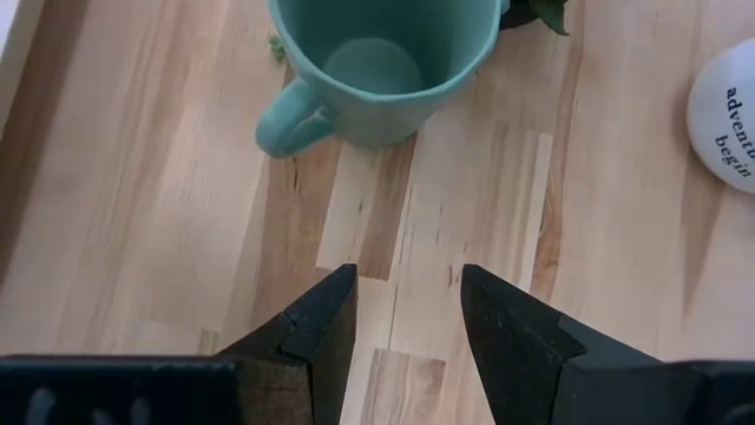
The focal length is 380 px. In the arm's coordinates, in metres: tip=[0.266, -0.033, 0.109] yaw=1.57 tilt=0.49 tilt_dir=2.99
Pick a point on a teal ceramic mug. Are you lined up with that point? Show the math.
Teal ceramic mug: pixel (376, 65)
Spot straight below the gripper: (382, 275)
Gap right in the picture ~ -0.004 m
Gap up in the picture ~ 0.129 m
Picture right, in the arm's axes = (cos(yaw), sin(yaw)) = (cos(1.57), sin(1.57)) = (0.001, 1.000)
Picture up, in the arm's axes = (-sin(yaw), cos(yaw)) = (-1.000, 0.001)
Move = gap right * picture right + gap up * picture up = -0.004 * (0.001, 1.000) + 0.129 * (-1.000, 0.001) = (-0.129, -0.004) m
New position = tip + move = (0.266, -0.033) + (-0.129, -0.004) = (0.137, -0.037) m
Length of the move = sqrt((-0.129)**2 + (-0.004)**2) = 0.129 m
Lined up (within 0.02 m)? 0.129 >= 0.02, so no
